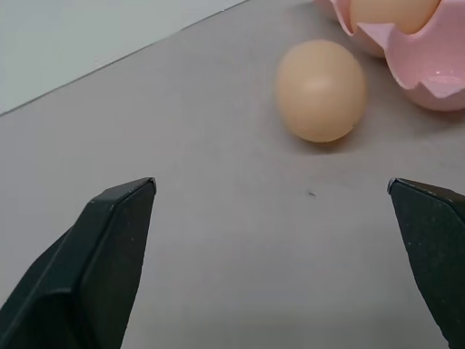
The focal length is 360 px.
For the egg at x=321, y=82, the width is 3.6cm.
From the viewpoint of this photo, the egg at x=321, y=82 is 13.8cm away.
